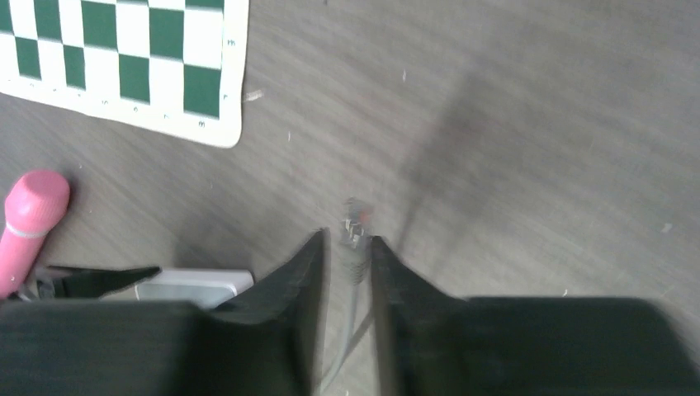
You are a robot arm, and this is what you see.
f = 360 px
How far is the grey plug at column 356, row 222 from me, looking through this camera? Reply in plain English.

Roughly 236mm.

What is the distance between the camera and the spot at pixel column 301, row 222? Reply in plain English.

Somewhere near 259mm.

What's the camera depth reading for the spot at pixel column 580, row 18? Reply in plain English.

Around 170mm.

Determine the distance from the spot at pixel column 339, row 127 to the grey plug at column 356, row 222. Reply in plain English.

About 63mm, straight-line.

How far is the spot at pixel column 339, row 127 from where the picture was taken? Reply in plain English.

Roughly 232mm.

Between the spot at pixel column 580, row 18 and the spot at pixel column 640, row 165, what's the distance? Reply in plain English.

They're about 77mm apart.

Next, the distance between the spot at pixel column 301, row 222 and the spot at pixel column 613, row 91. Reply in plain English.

About 198mm apart.

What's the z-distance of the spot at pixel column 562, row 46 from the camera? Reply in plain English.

It's roughly 176mm from the lens.

